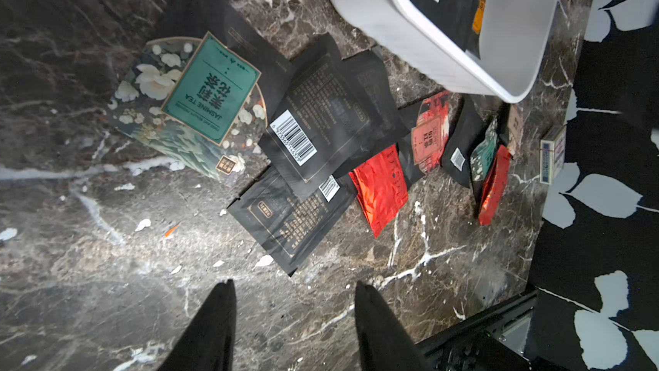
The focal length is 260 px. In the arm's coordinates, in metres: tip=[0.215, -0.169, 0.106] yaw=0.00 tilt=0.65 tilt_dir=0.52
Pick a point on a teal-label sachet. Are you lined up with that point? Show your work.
Teal-label sachet: at (211, 85)
Going straight down, the gripper lands at: (224, 212)
Error right in the image ≈ -0.006 m
Error up in the image ≈ 0.075 m
Image right, in the arm's axes = (cos(yaw), sin(yaw)) = (cos(0.00), sin(0.00)) = (1.000, 0.000)
Image up, in the arm's axes = (-sin(yaw), cos(yaw)) = (0.000, 1.000)
Move = error right × image right + error up × image up = -0.006 × (1.000, 0.000) + 0.075 × (0.000, 1.000) = (-0.006, 0.075) m
Goal = tip + move = (0.215, -0.169) + (-0.006, 0.075) = (0.209, -0.094) m
Length of the move = √((-0.006)² + 0.075²) = 0.075 m
Lined up (within 0.02 m)? 0.075 ≥ 0.02, so no
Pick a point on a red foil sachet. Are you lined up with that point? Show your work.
Red foil sachet: at (380, 188)
Going straight down, the gripper lands at: (224, 212)
Error right in the image ≈ 0.134 m
Error up in the image ≈ -0.004 m
Image right, in the arm's axes = (cos(yaw), sin(yaw)) = (cos(0.00), sin(0.00)) = (1.000, 0.000)
Image up, in the arm's axes = (-sin(yaw), cos(yaw)) = (0.000, 1.000)
Move = error right × image right + error up × image up = 0.134 × (1.000, 0.000) + (-0.004) × (0.000, 1.000) = (0.134, -0.004) m
Goal = tip + move = (0.215, -0.169) + (0.134, -0.004) = (0.349, -0.173) m
Length of the move = √(0.134² + (-0.004)²) = 0.134 m
Lined up (within 0.02 m)? 0.134 ≥ 0.02, so no
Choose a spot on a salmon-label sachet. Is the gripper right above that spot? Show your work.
Salmon-label sachet: at (428, 137)
Going straight down, the gripper lands at: (224, 212)
Error right in the image ≈ 0.213 m
Error up in the image ≈ 0.032 m
Image right, in the arm's axes = (cos(yaw), sin(yaw)) = (cos(0.00), sin(0.00)) = (1.000, 0.000)
Image up, in the arm's axes = (-sin(yaw), cos(yaw)) = (0.000, 1.000)
Move = error right × image right + error up × image up = 0.213 × (1.000, 0.000) + 0.032 × (0.000, 1.000) = (0.213, 0.032) m
Goal = tip + move = (0.215, -0.169) + (0.213, 0.032) = (0.428, -0.137) m
Length of the move = √(0.213² + 0.032²) = 0.215 m
Lined up (within 0.02 m)? 0.215 ≥ 0.02, so no
